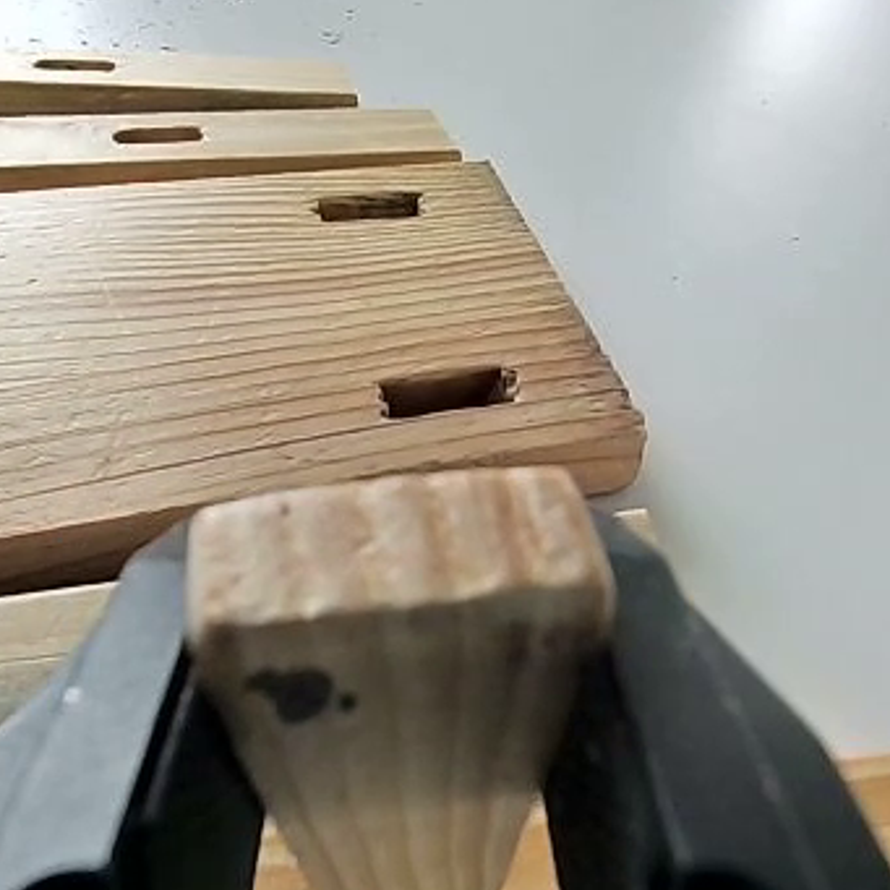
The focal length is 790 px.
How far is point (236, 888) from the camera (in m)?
0.07
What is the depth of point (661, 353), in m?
0.25
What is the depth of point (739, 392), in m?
0.24
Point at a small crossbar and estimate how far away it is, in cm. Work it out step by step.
Pixel: (390, 656)
Edge pixels: (232, 736), (575, 685)
Apparent span = √((575 − 232)² + (736 − 685)²) = 347 px
True span ≈ 3.0 cm
Distance = focal length × true span ÷ apparent span = 790 × 3.0 ÷ 347 = 6.8 cm
